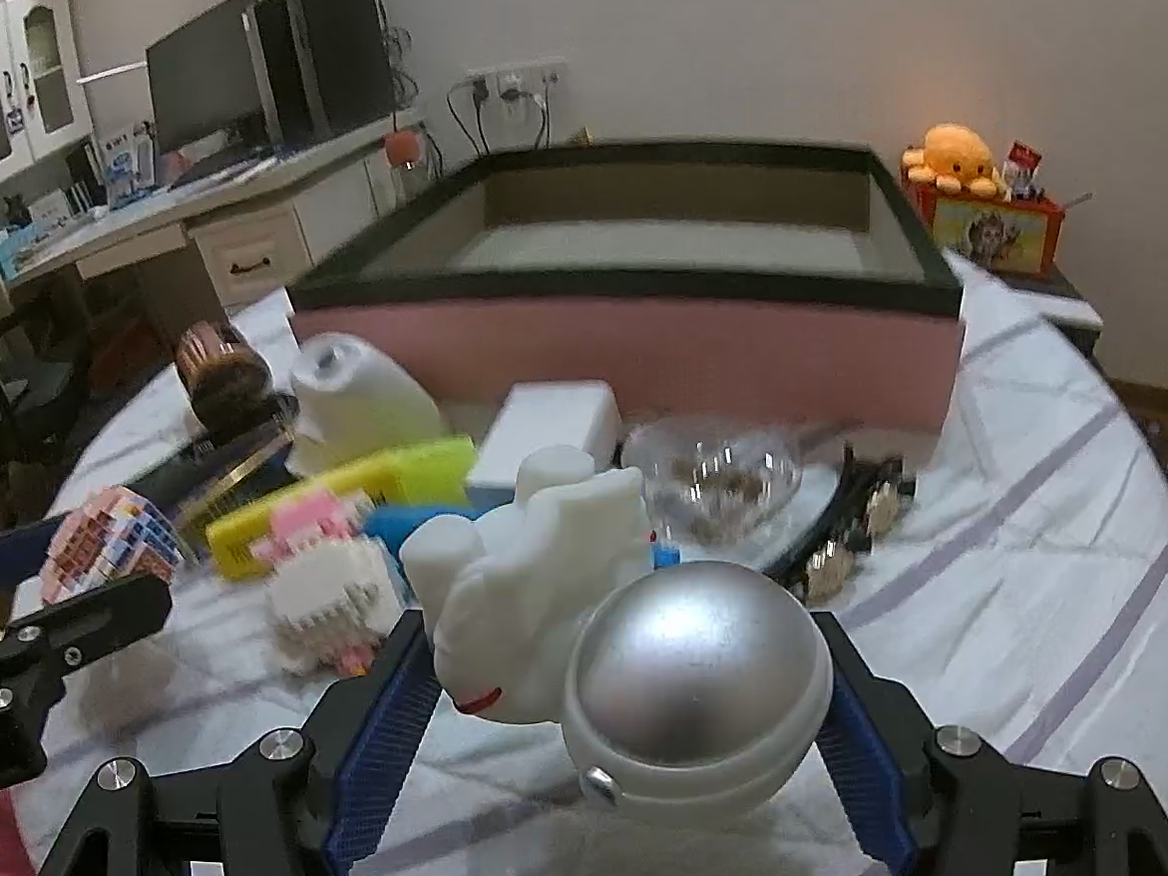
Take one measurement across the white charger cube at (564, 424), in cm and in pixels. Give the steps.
True size ≈ 5.0 cm
Edge pixels: (479, 455), (616, 406)
Apparent size = sqrt((616 - 479)^2 + (455 - 406)^2) = 145 px
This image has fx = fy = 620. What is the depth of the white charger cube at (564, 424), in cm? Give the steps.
Distance from the camera = focal length * true size / apparent size = 620 * 5.0 / 145 = 21.4 cm
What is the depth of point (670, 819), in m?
0.08
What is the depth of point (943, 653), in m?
0.14
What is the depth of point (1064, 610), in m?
0.14
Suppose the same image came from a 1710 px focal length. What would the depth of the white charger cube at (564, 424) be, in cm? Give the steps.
Distance from the camera = focal length * true size / apparent size = 1710 * 5.0 / 145 = 59.0 cm
